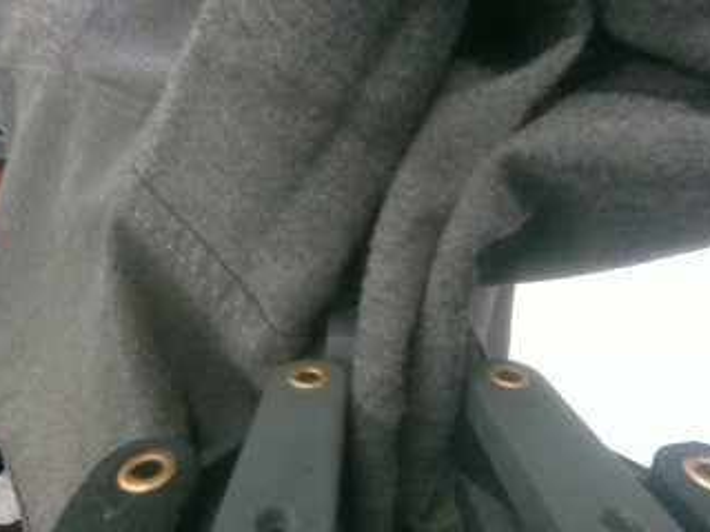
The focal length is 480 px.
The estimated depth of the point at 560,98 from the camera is 7.3 centimeters.
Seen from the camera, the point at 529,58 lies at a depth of 7.4 centimeters.
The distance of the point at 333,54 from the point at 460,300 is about 4.2 centimeters.
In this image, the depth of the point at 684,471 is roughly 5.7 centimeters.
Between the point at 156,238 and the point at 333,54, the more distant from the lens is the point at 156,238.
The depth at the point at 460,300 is 7.2 centimeters.
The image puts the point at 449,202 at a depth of 7.3 centimeters.
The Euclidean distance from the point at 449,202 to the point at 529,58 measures 2.5 centimeters.
